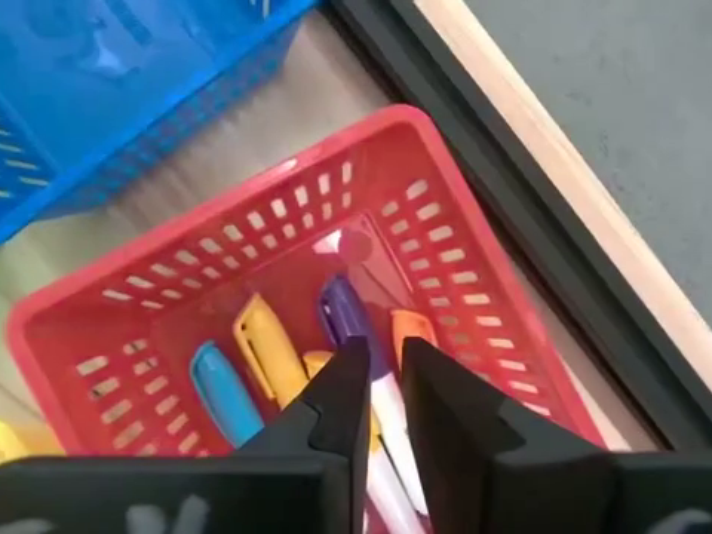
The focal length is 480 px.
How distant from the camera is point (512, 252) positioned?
170 mm

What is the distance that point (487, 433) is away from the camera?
0.209 feet

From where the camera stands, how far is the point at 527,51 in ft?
3.388

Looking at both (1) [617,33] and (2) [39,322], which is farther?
(1) [617,33]

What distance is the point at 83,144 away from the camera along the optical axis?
161 millimetres

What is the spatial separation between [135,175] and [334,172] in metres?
0.074

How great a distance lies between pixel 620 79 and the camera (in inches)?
41.20

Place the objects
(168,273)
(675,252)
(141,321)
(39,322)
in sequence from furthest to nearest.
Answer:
(675,252) → (141,321) → (168,273) → (39,322)

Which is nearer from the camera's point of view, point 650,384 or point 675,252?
point 650,384

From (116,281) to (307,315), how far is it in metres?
0.067

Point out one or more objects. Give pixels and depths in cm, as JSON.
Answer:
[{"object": "white marker barrel", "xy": [384, 423], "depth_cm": 15.9}]

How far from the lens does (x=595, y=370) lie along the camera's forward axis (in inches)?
6.91

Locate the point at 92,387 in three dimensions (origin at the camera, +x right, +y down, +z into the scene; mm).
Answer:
(-68, 31, 120)

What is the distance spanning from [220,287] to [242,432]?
4.8 centimetres

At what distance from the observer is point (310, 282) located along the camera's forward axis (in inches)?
6.59

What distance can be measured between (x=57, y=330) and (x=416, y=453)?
90 millimetres

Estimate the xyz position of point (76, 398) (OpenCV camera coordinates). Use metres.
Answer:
(-0.068, 0.032, 0.113)

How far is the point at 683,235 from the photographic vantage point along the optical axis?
3.409ft
